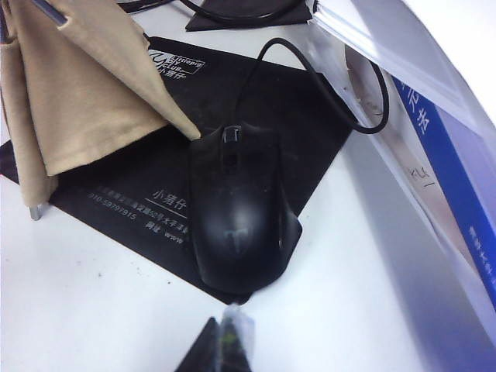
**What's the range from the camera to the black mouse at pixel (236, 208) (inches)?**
It's about 7.3 inches away.

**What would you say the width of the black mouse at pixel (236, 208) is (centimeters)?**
About 5.7 centimeters across.

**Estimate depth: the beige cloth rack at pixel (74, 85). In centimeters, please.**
Depth: 19.6 centimeters.

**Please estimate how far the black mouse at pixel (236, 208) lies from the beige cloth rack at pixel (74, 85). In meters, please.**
Best guess: 0.113 meters.

